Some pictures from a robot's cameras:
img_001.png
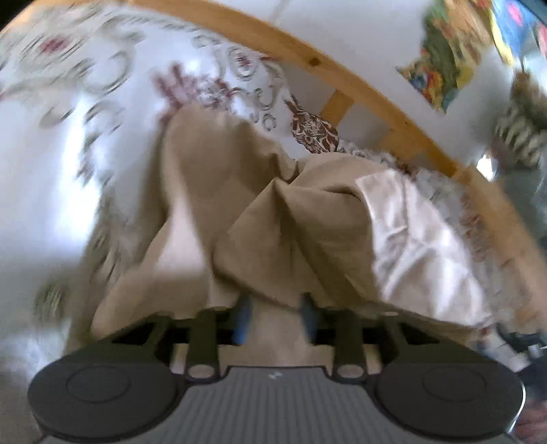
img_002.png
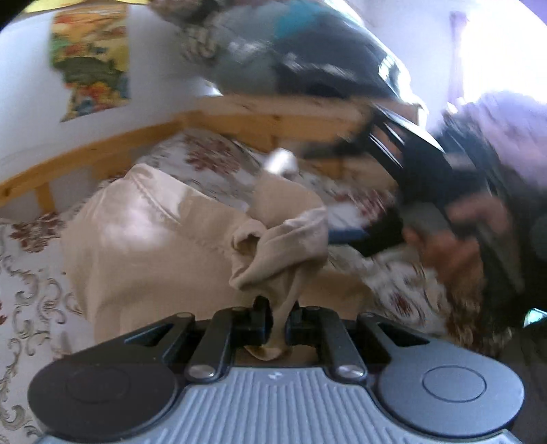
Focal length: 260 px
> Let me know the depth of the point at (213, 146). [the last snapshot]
The camera is 25.9 inches from the point at (213, 146).
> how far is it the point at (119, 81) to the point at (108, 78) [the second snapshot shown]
About 1.6 inches.
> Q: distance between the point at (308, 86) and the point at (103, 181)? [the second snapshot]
Roughly 23.7 inches in a straight line.
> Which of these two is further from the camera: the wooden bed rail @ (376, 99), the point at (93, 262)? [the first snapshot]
I think the wooden bed rail @ (376, 99).
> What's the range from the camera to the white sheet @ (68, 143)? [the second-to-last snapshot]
Depth: 4.7 inches.
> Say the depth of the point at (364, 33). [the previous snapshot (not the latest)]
Somewhere near 16.9 inches.
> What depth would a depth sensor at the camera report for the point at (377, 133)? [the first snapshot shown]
I'd estimate 23.1 inches.
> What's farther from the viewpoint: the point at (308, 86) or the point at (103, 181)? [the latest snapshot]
I'd go with the point at (103, 181).
